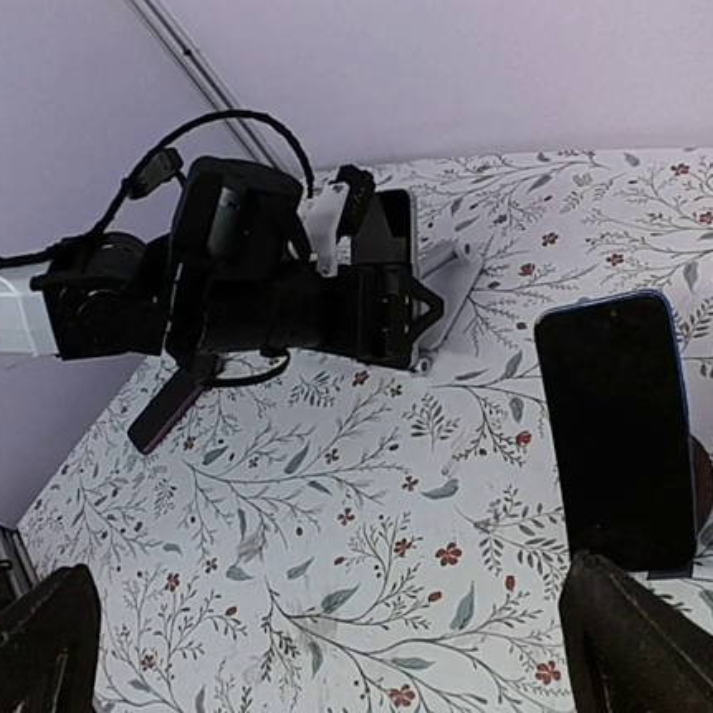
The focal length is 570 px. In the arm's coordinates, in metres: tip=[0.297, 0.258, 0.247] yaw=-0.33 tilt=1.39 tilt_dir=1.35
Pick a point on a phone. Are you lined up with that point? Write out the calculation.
Phone: pixel (607, 353)
Where the gripper would land if lowered vertically: below the image
Gap right in the image ≈ 0.079 m
Gap up in the image ≈ 0.138 m
Image right, in the arm's axes = (cos(yaw), sin(yaw)) = (cos(-0.33), sin(-0.33)) = (0.946, -0.324)
Image up, in the arm's axes = (-sin(yaw), cos(yaw)) = (0.324, 0.946)
Move = gap right · image right + gap up · image up = 0.079 · (0.946, -0.324) + 0.138 · (0.324, 0.946) = (0.119, 0.105) m
Target = tip + move = (0.297, 0.258) + (0.119, 0.105) = (0.416, 0.363) m
Length of the move = √(0.119² + 0.105²) = 0.159 m
Lined up (within 0.02 m)? 0.159 ≥ 0.02, so no
